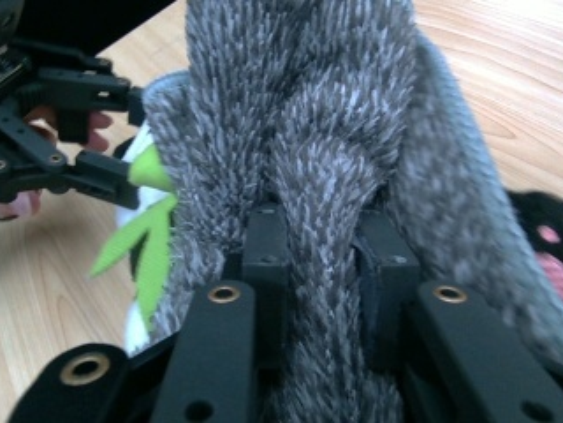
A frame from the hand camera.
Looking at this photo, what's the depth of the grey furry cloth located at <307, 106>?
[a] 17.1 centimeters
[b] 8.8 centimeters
b
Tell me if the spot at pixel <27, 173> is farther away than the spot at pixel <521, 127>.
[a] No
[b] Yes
a
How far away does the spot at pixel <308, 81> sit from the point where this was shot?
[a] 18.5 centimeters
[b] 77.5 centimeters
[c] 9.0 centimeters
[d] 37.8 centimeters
c
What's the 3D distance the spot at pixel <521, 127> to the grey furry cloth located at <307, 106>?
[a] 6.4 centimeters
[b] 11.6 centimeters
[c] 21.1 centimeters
c
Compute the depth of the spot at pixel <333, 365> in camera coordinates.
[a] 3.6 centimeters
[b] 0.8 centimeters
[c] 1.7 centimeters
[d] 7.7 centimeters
d
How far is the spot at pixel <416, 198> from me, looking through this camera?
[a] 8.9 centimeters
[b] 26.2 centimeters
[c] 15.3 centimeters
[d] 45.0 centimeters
a
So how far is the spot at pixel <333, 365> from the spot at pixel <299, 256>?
2.3 centimeters.
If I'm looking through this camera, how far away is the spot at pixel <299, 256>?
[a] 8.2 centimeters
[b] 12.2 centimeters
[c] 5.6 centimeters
a
